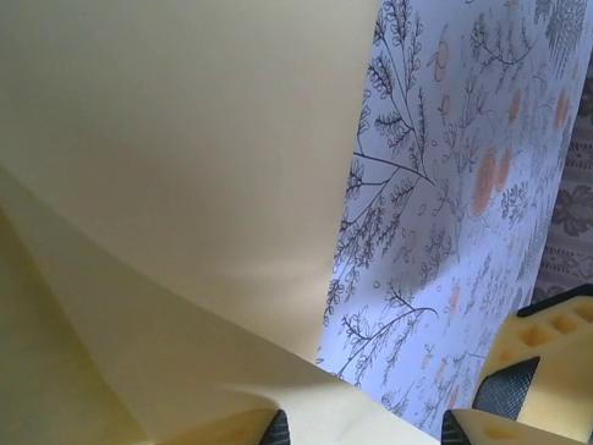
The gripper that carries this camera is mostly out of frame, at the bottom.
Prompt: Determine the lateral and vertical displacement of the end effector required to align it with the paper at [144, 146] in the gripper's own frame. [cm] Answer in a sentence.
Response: It's 3.6 cm to the left and 5.4 cm up.

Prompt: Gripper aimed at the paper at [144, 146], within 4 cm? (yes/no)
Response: no

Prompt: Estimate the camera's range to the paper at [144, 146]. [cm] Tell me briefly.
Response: Estimated at 7.6 cm.

